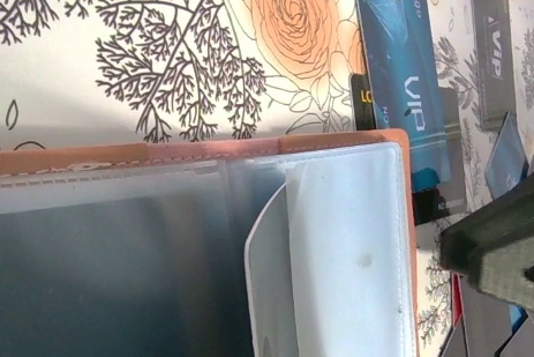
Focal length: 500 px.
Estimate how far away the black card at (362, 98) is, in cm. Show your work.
Physical span ≈ 1.8 cm
Edges: (359, 74), (366, 129)
Apparent span = √((366 - 359)² + (129 - 74)²) = 55 px
Depth = focal length × physical span / apparent span = 500 × 1.8 / 55 = 16.4 cm
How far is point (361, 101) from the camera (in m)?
0.164
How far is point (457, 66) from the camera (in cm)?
22.3
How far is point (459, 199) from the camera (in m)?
0.220
